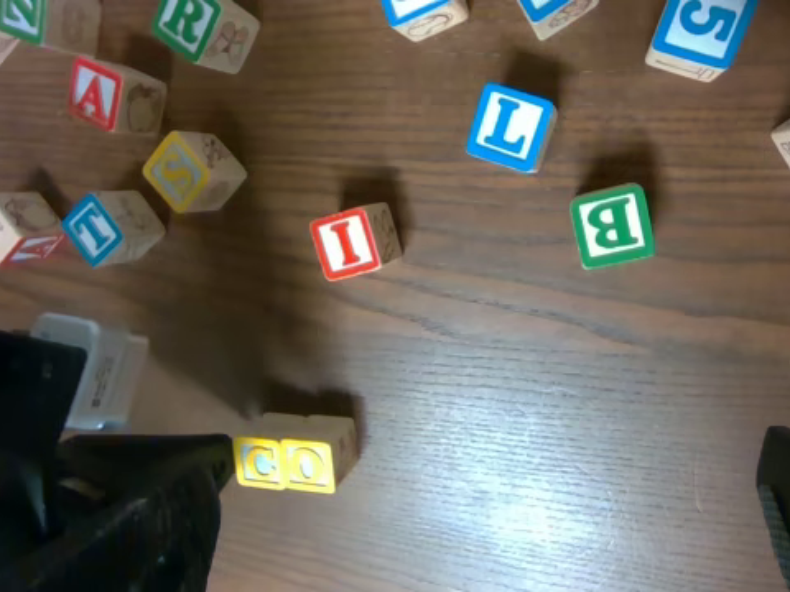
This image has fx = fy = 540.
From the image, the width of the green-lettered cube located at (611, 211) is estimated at 1 in.
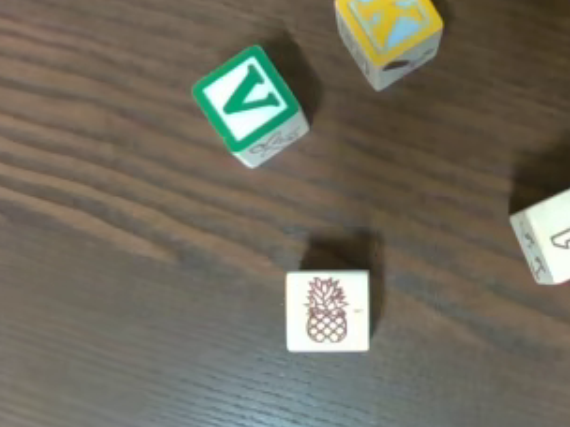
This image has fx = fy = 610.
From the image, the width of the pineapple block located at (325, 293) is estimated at 1 in.
